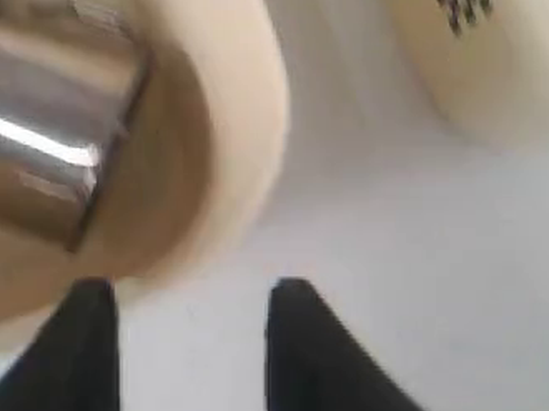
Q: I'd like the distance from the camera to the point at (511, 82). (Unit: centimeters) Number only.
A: 29.1
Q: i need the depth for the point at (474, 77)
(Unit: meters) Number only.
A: 0.309
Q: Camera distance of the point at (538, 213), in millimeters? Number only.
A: 380
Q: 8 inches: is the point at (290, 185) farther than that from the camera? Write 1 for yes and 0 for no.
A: 1
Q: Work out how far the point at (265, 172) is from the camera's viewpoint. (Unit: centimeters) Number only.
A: 20.7
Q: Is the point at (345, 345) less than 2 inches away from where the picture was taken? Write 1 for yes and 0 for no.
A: 0
